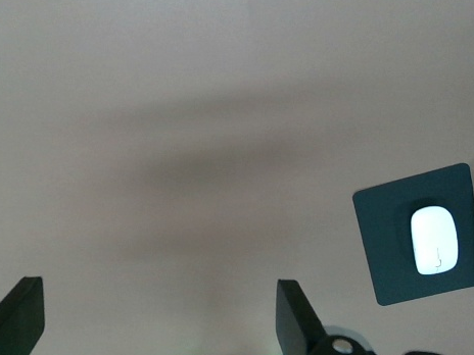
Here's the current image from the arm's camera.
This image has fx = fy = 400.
### Grasp planning: width of the mouse at (433, 231)?
a. 60 mm
b. 27 mm
a. 60 mm

### Give me the depth of the mouse at (433, 231).
a. 58 mm
b. 563 mm
c. 264 mm
d. 124 mm
b. 563 mm

